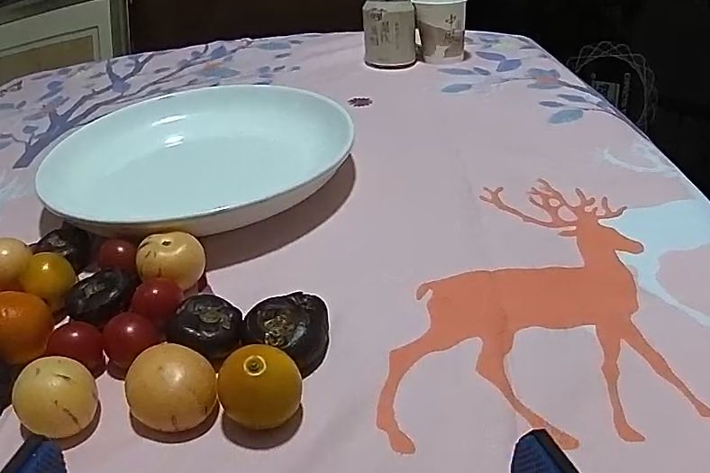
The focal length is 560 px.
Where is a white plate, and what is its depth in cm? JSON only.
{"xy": [205, 161], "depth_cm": 45.8}
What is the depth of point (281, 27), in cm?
142.0
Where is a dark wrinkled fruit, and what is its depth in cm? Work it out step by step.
Location: (290, 323)
Opposite edges: (257, 304), (327, 346)
Size in pixels = √((327 − 257)² + (346 − 304)²) = 82 px
True size ≈ 4.1 cm
Depth = focal length × true size / size in pixels = 560 × 4.1 / 82 = 28.0 cm
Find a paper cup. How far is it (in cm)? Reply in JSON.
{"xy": [435, 11], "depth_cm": 60.3}
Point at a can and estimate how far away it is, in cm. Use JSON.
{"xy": [390, 48], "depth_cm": 63.1}
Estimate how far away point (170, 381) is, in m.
0.239
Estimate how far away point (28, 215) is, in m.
0.434
